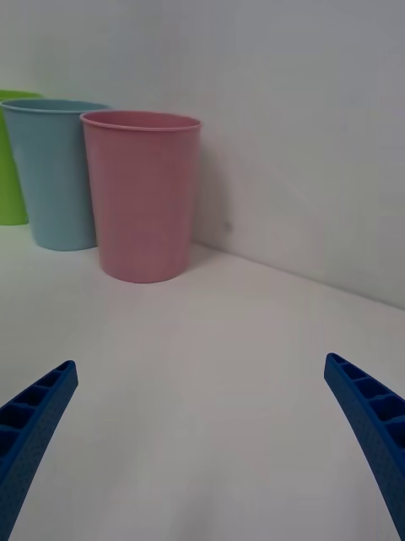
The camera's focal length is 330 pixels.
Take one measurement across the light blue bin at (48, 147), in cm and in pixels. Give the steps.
Physical size: about 26.0 cm
Edge pixels: (47, 247), (54, 100)
Apparent size = sqrt((54 - 47)^2 + (247 - 100)^2) = 147 px
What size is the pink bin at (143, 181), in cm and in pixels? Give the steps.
Physical size: about 26.5 cm
Edge pixels: (134, 282), (141, 112)
Apparent size = sqrt((141 - 134)^2 + (282 - 112)^2) = 170 px
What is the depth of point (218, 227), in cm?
59.2
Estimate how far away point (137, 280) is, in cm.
49.8
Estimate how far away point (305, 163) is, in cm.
47.6
